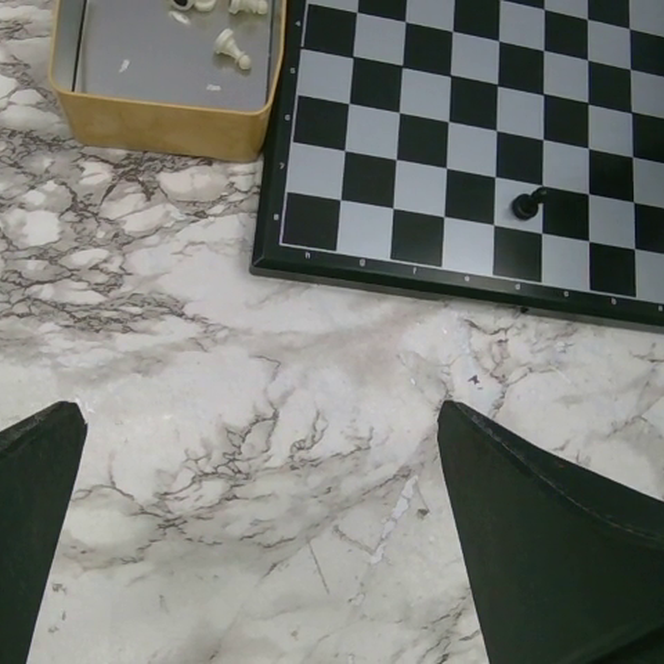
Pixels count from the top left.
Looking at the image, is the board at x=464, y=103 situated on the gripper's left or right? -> Right, as far as I can tell.
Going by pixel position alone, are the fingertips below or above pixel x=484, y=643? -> The fingertips appear above pixel x=484, y=643 in the picture.
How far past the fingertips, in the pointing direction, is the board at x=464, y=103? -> It's 27.0cm.
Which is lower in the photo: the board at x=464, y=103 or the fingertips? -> The fingertips are lower in the photo.
